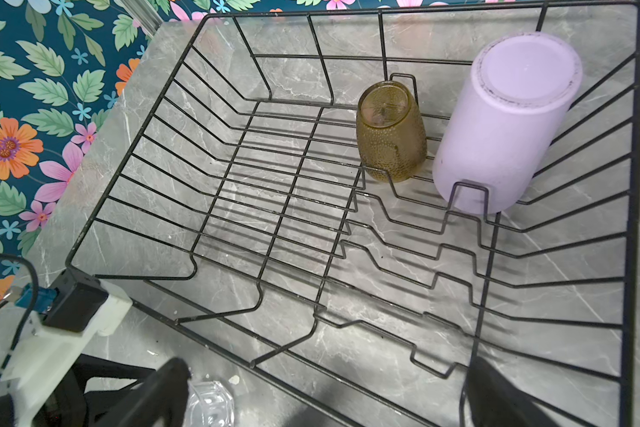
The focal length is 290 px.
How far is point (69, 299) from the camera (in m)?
0.196
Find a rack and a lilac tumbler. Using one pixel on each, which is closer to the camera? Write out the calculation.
Rack: pixel (242, 191), depth ≈ 41.0 cm
Lilac tumbler: pixel (523, 83), depth ≈ 17.5 cm
Depths: 17.5 < 41.0
Answer: lilac tumbler
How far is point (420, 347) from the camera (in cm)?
27.9
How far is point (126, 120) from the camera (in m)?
0.563
